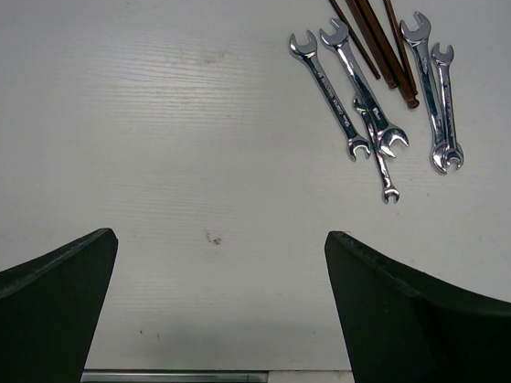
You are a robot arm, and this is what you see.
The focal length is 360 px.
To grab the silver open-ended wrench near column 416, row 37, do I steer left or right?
right
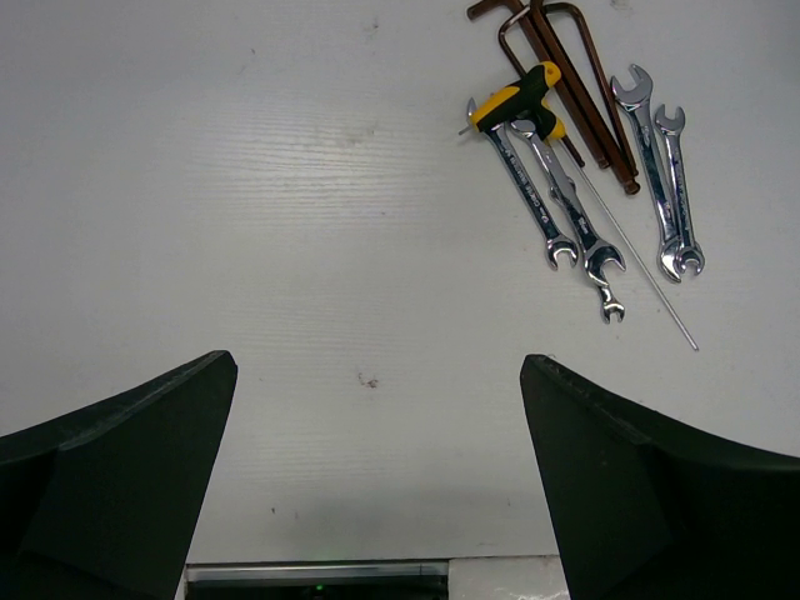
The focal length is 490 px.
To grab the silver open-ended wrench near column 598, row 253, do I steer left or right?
right
